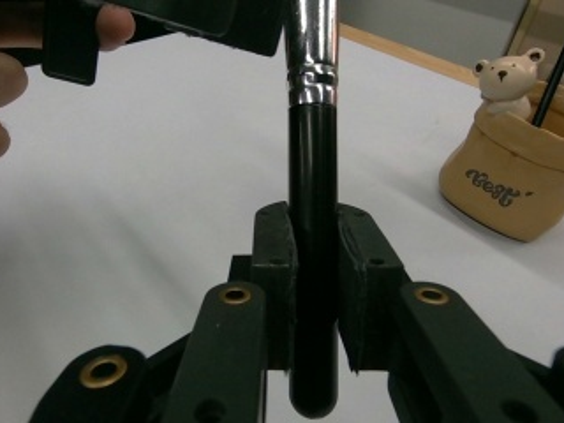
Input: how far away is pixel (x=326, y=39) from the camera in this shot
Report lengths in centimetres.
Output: approximately 7.9cm
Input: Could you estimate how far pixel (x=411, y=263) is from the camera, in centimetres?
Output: approximately 23.4cm
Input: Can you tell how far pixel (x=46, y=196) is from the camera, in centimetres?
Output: approximately 26.5cm
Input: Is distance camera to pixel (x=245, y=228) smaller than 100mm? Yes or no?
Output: no
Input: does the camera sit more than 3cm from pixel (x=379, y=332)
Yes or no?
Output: yes
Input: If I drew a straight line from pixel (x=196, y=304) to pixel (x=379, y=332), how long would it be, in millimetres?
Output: approximately 155mm
